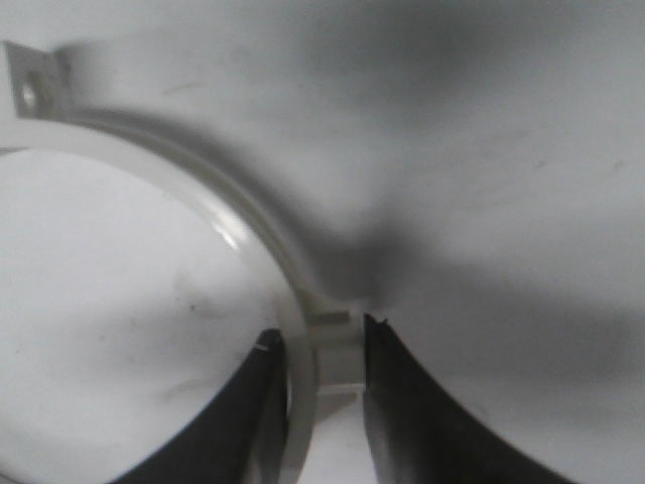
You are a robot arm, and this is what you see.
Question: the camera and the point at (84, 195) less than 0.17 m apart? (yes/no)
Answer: yes

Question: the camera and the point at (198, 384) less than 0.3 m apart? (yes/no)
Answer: yes

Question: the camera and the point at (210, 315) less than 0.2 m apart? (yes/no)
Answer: yes

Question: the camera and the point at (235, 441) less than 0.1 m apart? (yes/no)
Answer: yes

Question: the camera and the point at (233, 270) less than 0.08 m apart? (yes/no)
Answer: no

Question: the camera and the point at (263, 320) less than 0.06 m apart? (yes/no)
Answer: no

